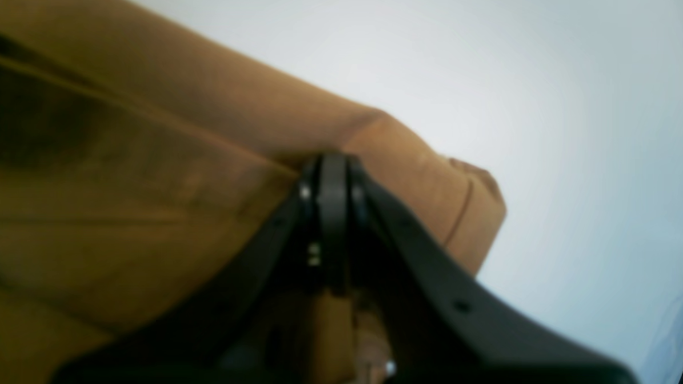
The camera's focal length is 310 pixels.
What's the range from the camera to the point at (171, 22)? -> 4.3 inches
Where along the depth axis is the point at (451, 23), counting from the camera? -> 5.9 inches
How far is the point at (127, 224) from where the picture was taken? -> 4.3 inches
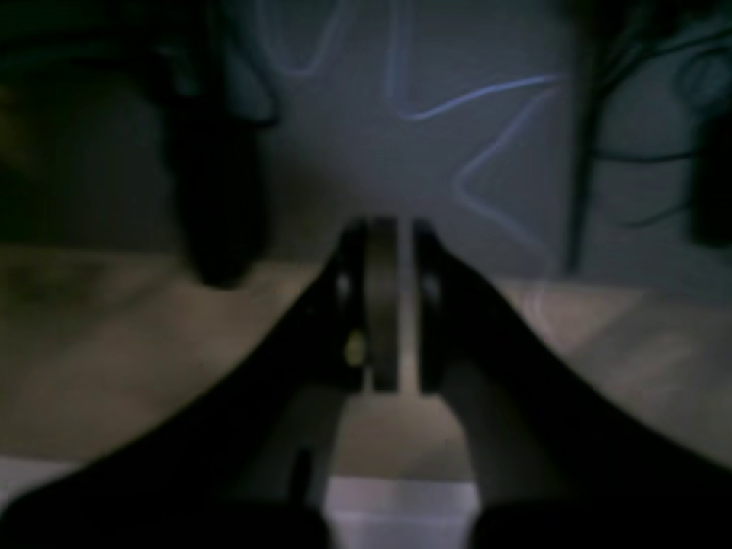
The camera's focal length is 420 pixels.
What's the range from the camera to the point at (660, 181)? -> 6.8 inches
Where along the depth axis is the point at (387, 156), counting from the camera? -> 7.0 inches
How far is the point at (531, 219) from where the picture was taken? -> 7.3 inches
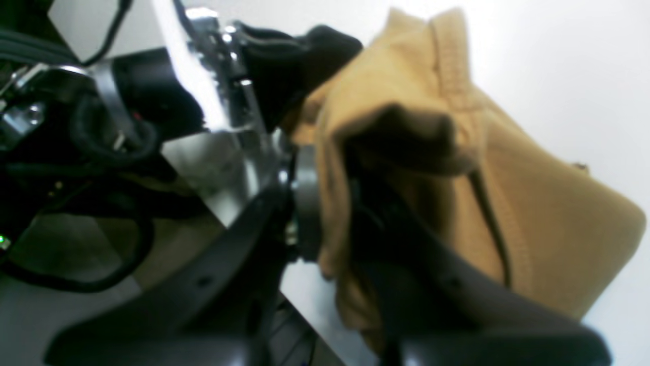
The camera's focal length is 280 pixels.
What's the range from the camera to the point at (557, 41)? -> 7.3 inches
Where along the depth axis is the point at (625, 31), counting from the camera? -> 6.8 inches
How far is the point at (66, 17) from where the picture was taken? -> 13.7 inches
